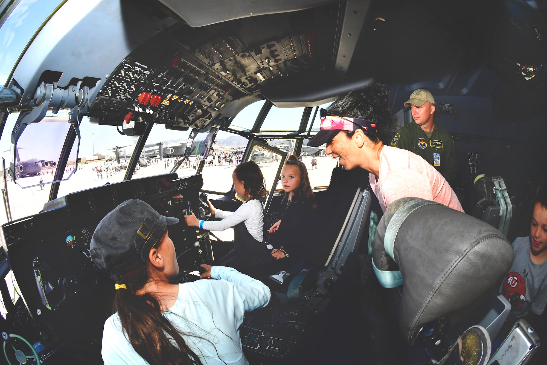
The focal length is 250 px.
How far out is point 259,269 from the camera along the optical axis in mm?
1817

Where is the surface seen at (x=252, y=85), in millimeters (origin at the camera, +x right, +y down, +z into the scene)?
(-131, -597, 1532)

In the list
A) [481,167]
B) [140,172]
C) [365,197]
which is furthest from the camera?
[140,172]

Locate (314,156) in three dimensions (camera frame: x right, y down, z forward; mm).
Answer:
(314, -196, 1891)

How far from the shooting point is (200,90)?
1.59 m

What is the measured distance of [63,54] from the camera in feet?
3.62

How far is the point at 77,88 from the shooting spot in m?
1.28

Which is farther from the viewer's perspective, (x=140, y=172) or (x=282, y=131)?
(x=140, y=172)

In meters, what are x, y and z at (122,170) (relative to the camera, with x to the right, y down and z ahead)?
(-1.76, -0.14, 2.88)

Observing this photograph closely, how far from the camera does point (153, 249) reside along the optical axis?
97 centimetres

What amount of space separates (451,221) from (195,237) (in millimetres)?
1826

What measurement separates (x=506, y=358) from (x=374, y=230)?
107 cm

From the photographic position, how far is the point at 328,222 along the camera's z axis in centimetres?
195

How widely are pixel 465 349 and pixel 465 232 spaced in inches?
16.3

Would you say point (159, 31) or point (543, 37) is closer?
point (543, 37)

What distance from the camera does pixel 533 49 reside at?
669 mm

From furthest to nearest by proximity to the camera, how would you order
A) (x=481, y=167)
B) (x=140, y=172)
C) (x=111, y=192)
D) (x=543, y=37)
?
(x=140, y=172) → (x=111, y=192) → (x=481, y=167) → (x=543, y=37)

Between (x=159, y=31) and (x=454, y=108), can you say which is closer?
(x=454, y=108)

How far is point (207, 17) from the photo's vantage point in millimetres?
1064

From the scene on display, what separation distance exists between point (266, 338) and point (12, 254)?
132 cm

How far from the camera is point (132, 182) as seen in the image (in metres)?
1.56

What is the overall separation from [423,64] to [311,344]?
4.55 feet

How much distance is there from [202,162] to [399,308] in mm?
2068
